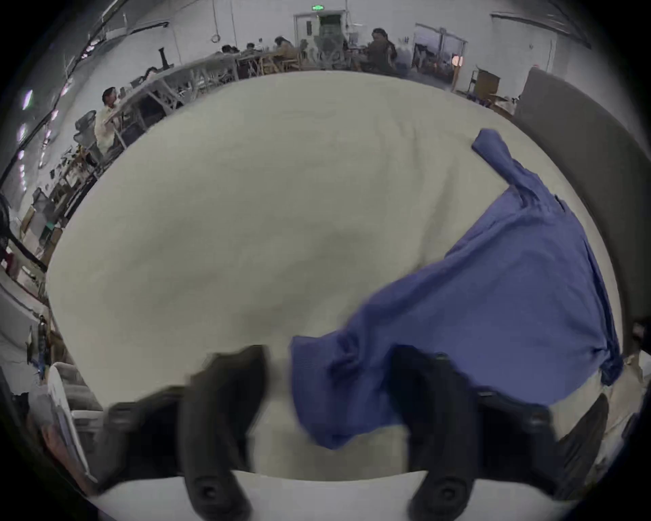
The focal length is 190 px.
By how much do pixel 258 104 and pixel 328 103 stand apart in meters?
0.182

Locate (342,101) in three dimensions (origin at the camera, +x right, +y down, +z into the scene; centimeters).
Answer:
(4.0, -37.2, 34.8)

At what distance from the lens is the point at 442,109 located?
0.391 meters

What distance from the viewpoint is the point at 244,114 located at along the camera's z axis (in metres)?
0.330

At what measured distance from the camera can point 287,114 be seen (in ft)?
1.001

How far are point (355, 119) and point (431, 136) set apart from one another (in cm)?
13.8

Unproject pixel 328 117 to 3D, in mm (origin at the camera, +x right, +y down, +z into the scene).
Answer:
(4, -257, 285)

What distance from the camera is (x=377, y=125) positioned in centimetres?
27.0

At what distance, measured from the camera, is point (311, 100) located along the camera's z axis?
0.356 m

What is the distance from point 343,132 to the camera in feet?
0.822

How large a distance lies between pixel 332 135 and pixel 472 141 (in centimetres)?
31.1

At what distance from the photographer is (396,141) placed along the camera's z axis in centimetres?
24.0

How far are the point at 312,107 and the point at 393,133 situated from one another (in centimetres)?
19.2

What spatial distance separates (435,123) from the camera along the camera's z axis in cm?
30.3

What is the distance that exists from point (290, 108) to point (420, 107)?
34.1cm

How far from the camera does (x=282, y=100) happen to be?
1.214ft

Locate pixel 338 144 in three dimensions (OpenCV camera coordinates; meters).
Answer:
(0.017, -0.158, 0.231)
